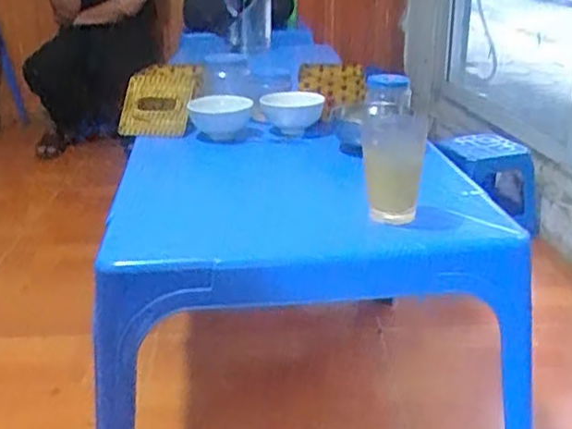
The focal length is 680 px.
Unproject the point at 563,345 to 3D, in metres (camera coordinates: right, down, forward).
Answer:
(0.586, 0.277, 1.443)

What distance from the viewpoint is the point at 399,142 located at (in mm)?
901

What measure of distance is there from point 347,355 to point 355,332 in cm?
5.5

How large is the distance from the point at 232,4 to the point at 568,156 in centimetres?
110.4

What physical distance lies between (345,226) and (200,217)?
0.923 feet

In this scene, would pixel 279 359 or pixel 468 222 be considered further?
pixel 279 359

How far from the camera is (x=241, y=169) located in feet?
3.856

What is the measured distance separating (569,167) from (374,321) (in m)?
0.720

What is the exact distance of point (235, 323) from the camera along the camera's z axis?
158.6cm

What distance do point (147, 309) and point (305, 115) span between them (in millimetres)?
502

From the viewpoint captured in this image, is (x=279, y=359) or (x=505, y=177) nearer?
(x=279, y=359)

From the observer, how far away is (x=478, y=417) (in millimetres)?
1192

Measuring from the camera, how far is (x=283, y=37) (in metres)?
2.309

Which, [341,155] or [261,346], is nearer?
[341,155]

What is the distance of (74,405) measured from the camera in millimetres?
1311

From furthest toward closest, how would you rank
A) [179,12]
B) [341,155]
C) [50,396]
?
1. [179,12]
2. [50,396]
3. [341,155]

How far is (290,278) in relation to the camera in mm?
722

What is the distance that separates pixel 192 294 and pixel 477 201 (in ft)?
1.280

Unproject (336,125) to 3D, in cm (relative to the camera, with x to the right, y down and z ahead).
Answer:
(8.1, -14.3, 108.5)

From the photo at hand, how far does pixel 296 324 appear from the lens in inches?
62.31

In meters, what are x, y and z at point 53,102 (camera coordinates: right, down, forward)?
(-0.938, -0.452, 2.716)

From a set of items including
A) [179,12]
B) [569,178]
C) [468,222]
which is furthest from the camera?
[179,12]

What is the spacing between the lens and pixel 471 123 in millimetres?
2601
